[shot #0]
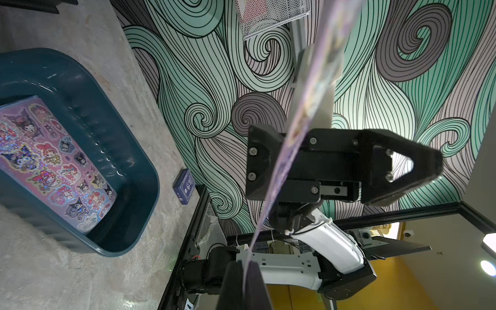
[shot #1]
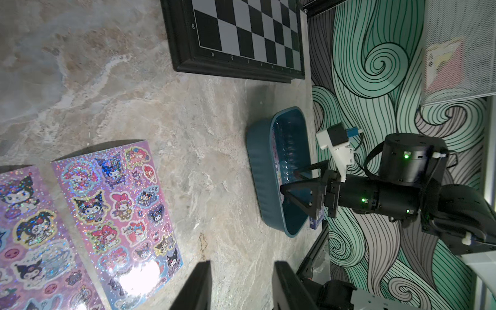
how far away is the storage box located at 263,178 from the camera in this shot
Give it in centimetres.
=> ~36.0 cm
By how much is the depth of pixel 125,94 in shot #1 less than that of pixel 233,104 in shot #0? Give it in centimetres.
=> 38.3 cm
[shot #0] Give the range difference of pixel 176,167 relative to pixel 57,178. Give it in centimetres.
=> ~31.5 cm
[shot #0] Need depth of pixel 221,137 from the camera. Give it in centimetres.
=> ~64.2 cm
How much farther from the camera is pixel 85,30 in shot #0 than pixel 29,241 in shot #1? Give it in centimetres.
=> 19.9 cm
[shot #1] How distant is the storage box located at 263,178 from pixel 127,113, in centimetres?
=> ~23.9 cm
